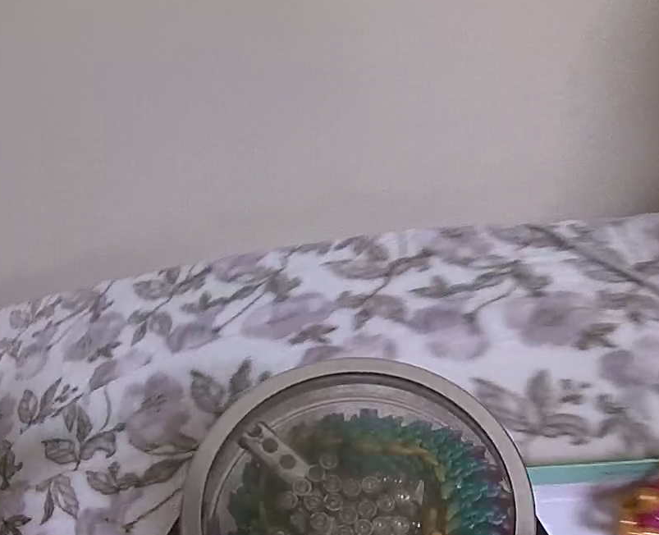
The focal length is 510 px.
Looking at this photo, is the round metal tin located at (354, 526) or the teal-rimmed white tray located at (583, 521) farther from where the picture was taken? My answer is the teal-rimmed white tray.
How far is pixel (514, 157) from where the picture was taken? About 44.5 centimeters.
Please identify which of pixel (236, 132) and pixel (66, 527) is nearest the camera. Pixel (66, 527), by the look of it.
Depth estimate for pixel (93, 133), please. 47.0 centimeters from the camera.
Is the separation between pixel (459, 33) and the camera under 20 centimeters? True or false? false
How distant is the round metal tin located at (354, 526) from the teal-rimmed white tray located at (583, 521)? Roughly 21.2 centimeters.
